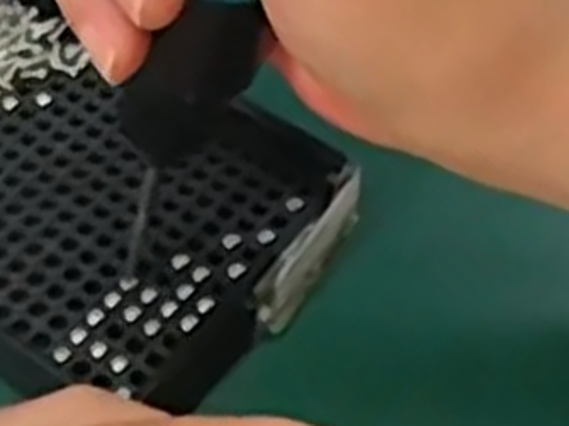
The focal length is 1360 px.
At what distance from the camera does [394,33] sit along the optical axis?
21.8 cm

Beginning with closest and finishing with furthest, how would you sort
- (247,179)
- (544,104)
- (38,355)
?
1. (544,104)
2. (38,355)
3. (247,179)

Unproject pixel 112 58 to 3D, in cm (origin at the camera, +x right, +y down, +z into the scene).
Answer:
(-3.0, -2.7, 23.5)

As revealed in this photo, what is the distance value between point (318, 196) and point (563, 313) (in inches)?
2.81

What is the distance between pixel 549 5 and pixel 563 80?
0.54 inches

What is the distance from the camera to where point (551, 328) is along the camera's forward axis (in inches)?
13.93

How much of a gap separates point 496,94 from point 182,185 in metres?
0.120

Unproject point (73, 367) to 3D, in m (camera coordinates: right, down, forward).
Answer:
(-0.047, 0.035, 0.304)

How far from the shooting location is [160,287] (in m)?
0.316

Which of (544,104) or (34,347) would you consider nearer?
(544,104)

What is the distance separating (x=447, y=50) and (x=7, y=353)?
13.9cm

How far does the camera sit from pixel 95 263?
0.320 meters

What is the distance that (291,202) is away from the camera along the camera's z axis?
33.2 centimetres

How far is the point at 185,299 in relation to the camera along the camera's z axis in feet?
1.033

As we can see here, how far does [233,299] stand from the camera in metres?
0.316

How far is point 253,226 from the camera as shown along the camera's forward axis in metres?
0.328

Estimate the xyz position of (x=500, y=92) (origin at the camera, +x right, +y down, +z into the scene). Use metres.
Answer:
(0.036, -0.020, 0.232)

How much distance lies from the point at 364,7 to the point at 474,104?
3.1cm

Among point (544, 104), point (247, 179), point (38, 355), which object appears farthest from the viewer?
point (247, 179)

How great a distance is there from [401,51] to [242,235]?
0.373 feet

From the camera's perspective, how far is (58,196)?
0.332 metres

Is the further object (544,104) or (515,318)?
(515,318)

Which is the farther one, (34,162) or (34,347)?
(34,162)
